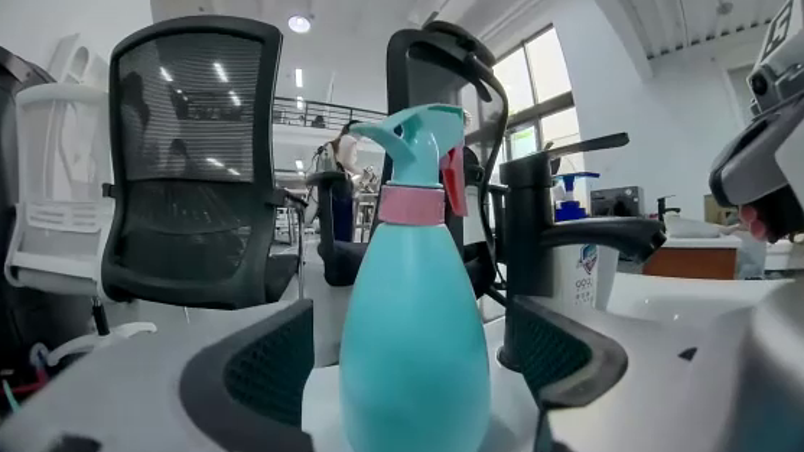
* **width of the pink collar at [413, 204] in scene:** 1.4 centimetres
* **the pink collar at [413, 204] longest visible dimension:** 2.5 centimetres
